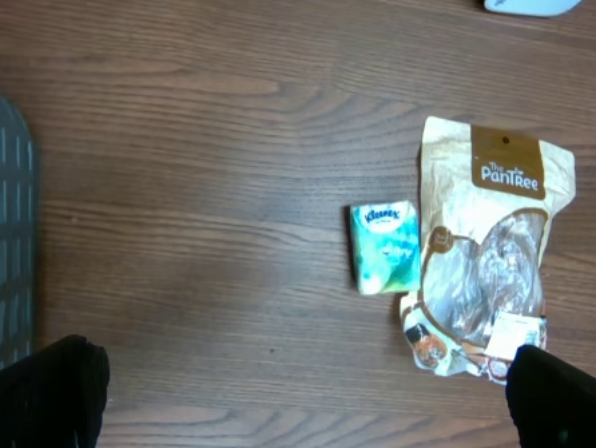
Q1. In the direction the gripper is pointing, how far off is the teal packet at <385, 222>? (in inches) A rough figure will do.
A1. roughly 10 inches

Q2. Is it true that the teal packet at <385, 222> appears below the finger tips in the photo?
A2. no

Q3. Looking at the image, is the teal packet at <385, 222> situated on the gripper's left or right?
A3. right

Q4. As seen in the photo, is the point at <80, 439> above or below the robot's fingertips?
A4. below

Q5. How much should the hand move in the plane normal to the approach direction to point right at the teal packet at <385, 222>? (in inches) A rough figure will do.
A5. right 3 inches, down 4 inches

